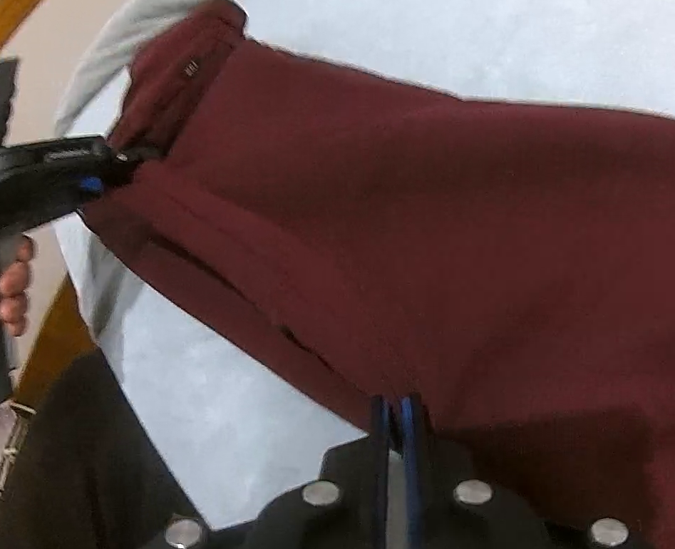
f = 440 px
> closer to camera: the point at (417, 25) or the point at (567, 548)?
the point at (567, 548)
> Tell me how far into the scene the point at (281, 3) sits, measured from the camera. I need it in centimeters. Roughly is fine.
50 cm
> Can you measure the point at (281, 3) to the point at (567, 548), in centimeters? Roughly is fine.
61 cm
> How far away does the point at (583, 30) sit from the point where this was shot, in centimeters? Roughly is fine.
23 cm
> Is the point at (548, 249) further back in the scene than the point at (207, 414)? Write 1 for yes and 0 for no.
0
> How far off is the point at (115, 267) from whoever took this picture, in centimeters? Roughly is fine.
39 cm
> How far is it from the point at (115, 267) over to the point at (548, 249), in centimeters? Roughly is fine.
37 cm
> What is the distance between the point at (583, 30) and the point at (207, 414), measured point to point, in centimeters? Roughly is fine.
34 cm
